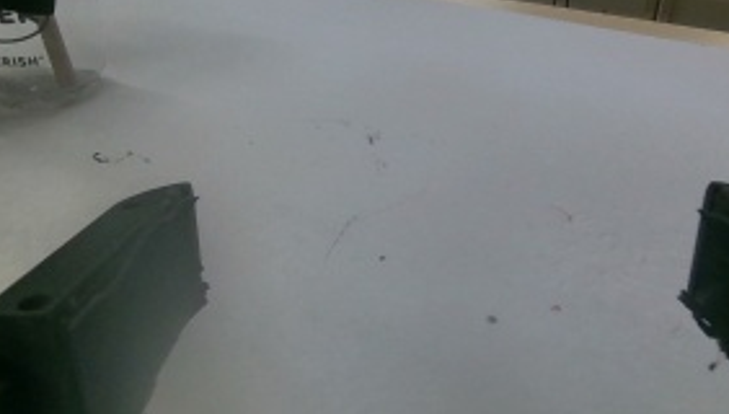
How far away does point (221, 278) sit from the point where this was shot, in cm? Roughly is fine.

20 centimeters

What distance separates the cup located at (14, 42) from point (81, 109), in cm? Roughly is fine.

5 centimeters

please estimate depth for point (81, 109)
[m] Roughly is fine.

0.32 meters

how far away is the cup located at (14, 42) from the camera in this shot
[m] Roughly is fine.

0.29 meters

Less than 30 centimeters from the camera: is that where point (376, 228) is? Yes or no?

Yes

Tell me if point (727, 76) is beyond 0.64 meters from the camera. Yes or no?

No

